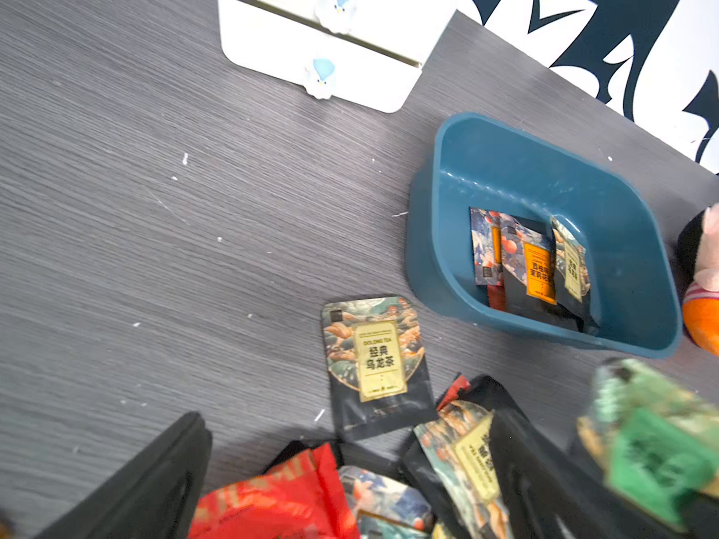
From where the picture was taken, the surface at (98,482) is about 6.2 in away.
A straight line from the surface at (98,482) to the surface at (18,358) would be 3.1 in long.
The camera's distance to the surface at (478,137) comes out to 10.8 in.
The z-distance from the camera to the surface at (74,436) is 6.2 in.
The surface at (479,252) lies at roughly 11.4 in from the camera.
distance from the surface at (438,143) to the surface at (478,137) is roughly 2.6 in
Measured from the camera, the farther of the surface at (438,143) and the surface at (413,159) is the surface at (413,159).
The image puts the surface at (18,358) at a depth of 6.2 in.
